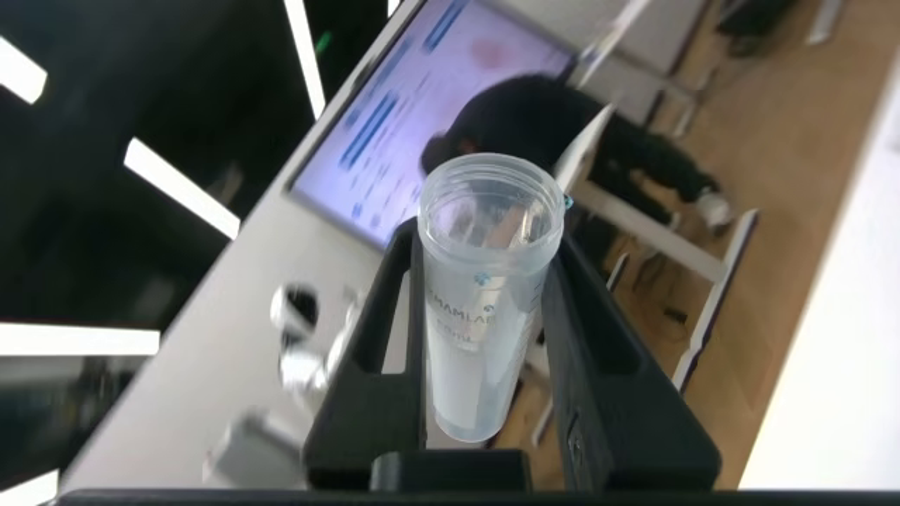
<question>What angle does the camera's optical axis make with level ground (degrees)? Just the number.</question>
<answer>3</answer>
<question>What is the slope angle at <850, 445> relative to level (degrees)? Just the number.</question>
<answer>0</answer>
